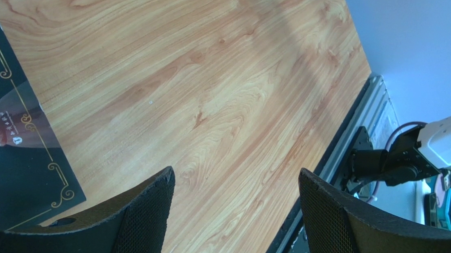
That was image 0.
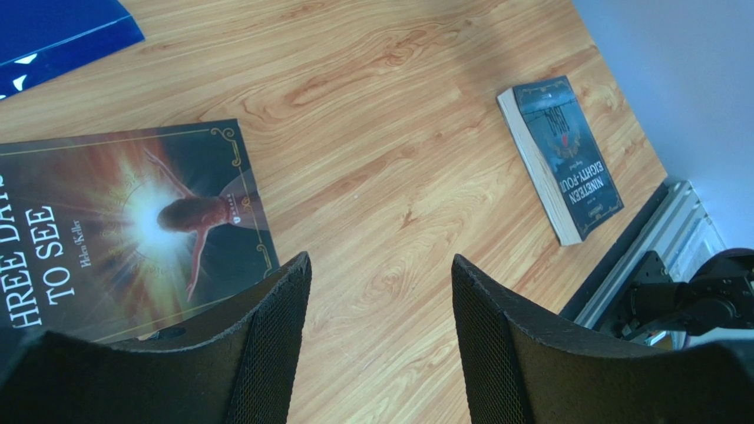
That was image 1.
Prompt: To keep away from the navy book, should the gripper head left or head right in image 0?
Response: right

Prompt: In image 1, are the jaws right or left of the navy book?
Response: left

